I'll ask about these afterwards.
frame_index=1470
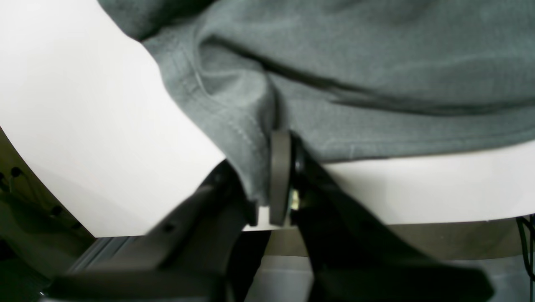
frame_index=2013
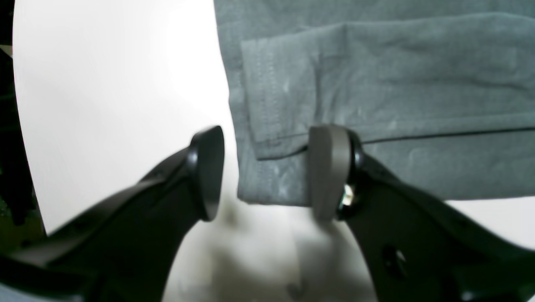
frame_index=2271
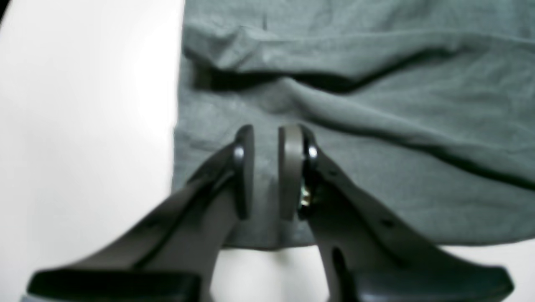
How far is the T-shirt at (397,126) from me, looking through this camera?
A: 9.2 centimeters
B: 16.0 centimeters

B

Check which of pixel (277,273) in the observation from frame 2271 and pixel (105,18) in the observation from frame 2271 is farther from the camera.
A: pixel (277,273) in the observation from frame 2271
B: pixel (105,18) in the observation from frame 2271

B

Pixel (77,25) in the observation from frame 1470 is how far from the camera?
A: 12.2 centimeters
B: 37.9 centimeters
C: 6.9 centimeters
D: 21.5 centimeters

A

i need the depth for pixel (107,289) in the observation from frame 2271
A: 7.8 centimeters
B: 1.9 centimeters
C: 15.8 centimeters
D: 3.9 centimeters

D

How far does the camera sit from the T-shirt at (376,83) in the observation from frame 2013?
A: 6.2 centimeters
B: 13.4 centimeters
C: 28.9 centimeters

B

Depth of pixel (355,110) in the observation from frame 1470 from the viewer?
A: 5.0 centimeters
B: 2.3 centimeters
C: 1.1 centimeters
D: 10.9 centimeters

D

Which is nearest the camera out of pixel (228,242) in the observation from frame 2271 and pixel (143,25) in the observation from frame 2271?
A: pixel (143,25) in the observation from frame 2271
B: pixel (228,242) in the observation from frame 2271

B

